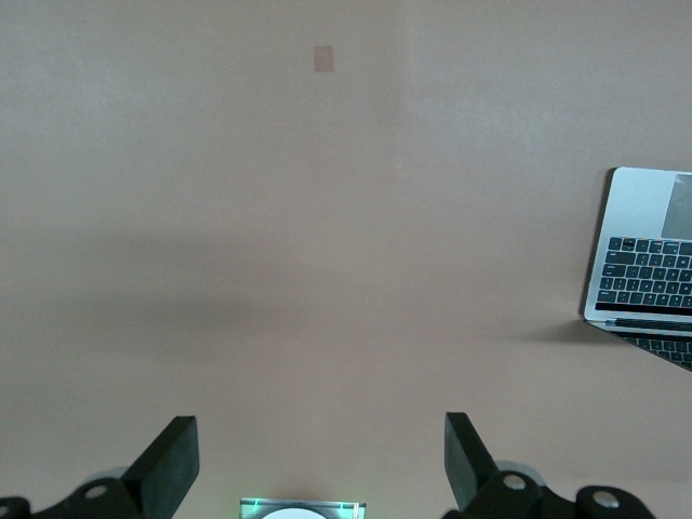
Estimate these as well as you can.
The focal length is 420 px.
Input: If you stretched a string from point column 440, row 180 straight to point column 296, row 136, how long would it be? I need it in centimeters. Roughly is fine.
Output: Approximately 19 centimeters.
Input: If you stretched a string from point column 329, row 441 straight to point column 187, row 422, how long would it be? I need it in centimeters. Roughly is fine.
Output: Approximately 52 centimeters.
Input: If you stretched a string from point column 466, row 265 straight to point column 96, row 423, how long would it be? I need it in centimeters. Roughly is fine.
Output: Approximately 58 centimeters.
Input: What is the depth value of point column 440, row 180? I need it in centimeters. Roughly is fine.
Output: Approximately 54 centimeters.
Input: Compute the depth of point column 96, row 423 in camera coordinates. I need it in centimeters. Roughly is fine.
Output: Approximately 61 centimeters.
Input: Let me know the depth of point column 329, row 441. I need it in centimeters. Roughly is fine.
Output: Approximately 62 centimeters.
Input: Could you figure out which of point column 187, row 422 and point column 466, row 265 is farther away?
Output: Point column 466, row 265.
